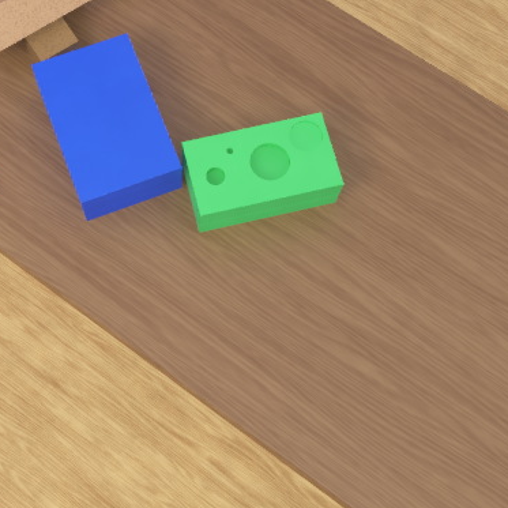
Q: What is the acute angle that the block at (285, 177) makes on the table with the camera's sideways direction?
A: 15°
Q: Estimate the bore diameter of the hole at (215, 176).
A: 0.02 metres
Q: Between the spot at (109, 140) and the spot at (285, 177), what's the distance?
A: 0.21 metres
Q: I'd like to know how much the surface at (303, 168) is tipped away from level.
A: 0°
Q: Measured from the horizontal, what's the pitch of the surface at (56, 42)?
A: 1°
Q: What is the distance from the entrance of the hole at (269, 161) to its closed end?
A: 0.01 metres
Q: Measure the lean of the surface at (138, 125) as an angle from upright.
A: 90°
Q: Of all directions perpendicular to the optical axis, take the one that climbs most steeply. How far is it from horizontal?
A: 17°
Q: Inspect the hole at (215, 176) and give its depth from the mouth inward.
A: 0.01 metres
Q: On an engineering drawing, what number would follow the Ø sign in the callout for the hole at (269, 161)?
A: 0.05 metres
